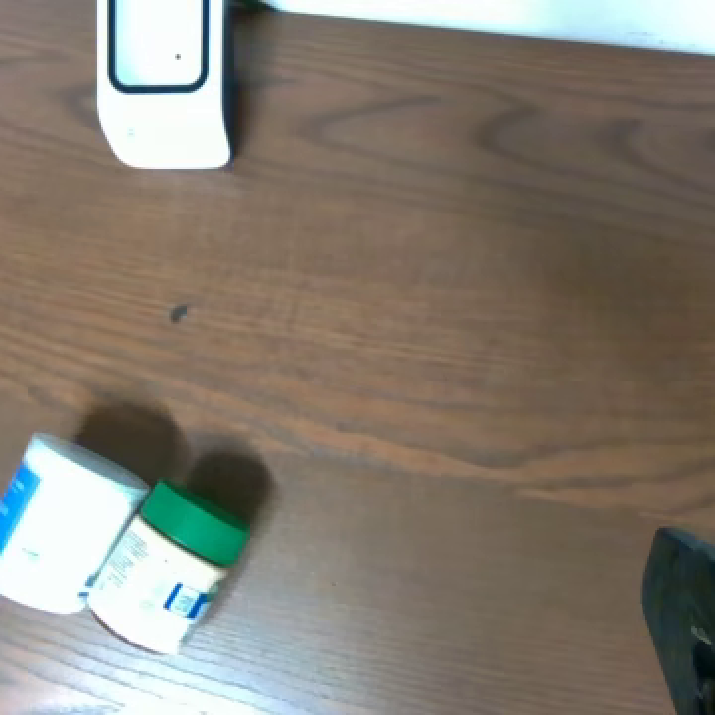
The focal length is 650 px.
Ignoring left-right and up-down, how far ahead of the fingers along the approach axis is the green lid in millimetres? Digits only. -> 233
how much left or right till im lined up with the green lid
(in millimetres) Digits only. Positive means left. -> +77
